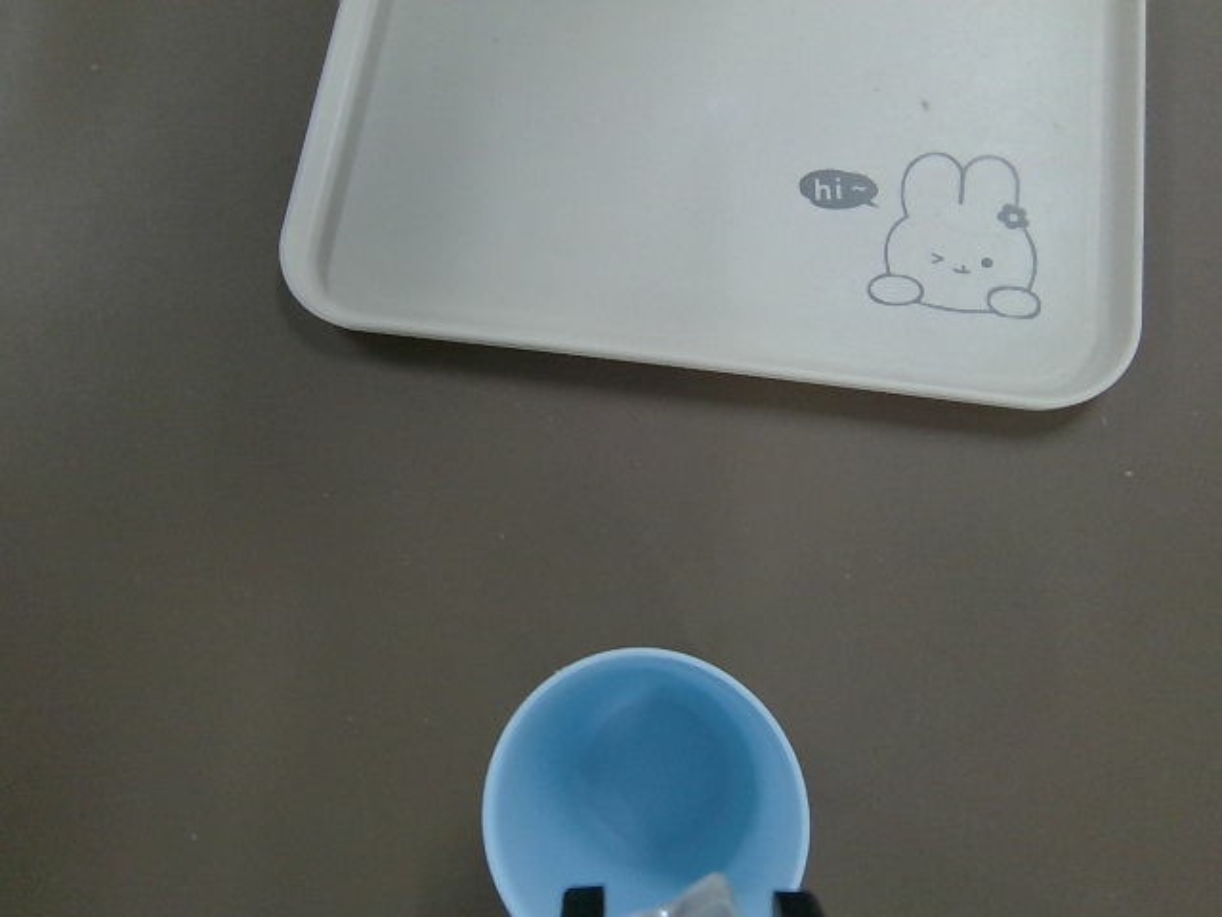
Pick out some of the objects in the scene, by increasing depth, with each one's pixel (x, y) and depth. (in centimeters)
blue plastic cup: [642, 776], 28.1 cm
white tray: [923, 197], 32.5 cm

